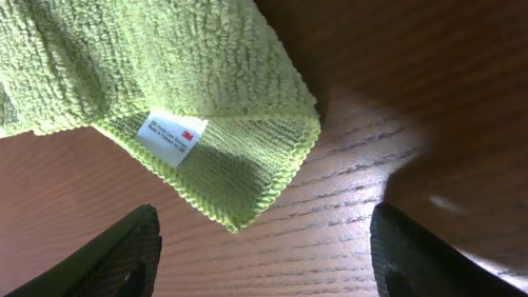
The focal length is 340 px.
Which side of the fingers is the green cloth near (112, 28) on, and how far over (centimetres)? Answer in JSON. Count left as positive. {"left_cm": 4.5}
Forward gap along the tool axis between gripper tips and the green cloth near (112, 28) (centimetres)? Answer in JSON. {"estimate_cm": 3.2}
